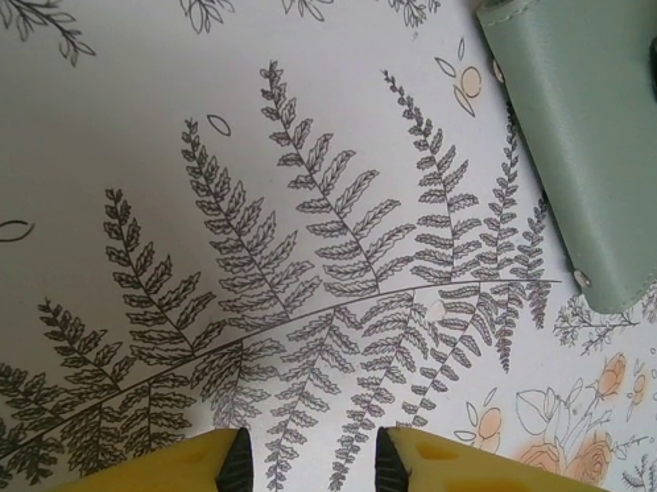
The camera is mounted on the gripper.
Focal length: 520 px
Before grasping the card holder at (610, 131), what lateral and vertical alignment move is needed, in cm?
8.0 centimeters right and 4.4 centimeters up
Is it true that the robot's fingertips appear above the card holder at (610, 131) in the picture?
no
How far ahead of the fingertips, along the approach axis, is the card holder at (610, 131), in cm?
7.0 centimeters
